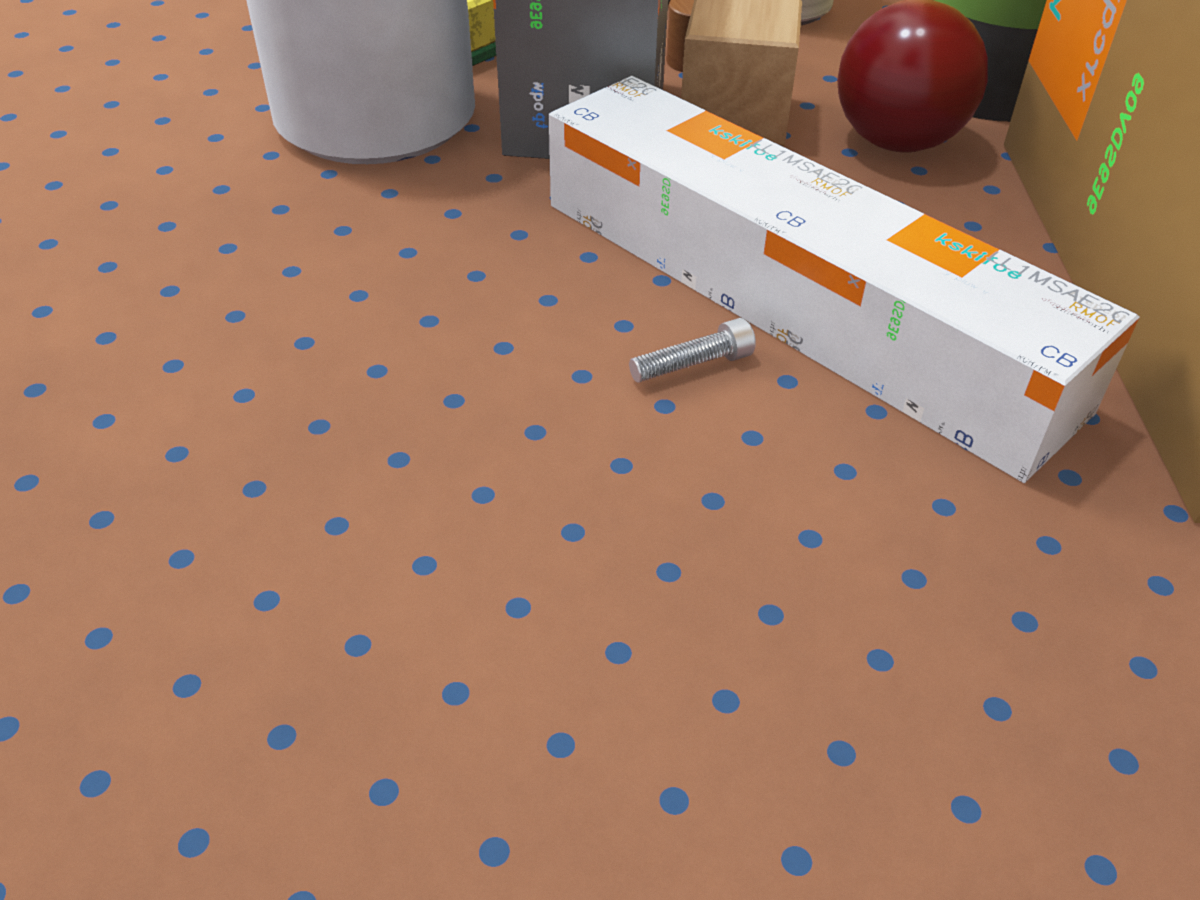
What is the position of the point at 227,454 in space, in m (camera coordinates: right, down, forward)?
(-0.108, 0.001, 0.316)

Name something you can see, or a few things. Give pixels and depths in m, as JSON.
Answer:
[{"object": "ball", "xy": [912, 75], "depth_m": 0.401}, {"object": "block", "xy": [743, 62], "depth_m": 0.421}]

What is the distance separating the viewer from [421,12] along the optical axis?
0.394 m

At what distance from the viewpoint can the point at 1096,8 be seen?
364mm

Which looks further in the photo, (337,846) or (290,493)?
(290,493)

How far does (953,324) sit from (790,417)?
2.17 inches

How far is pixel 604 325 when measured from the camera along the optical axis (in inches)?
14.20

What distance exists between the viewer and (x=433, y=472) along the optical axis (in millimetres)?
312

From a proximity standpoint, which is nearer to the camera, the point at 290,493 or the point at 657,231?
the point at 290,493

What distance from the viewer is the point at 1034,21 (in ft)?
1.414

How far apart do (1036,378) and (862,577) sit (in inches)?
2.78

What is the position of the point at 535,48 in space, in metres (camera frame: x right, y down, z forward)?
(-0.024, -0.148, 0.403)

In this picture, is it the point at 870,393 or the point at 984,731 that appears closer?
the point at 984,731

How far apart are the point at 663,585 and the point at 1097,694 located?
0.108m

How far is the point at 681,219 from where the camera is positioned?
361 millimetres

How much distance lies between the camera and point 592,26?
1.295 ft

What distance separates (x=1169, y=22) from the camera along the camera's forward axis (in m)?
0.317

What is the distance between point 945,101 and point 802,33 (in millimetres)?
138
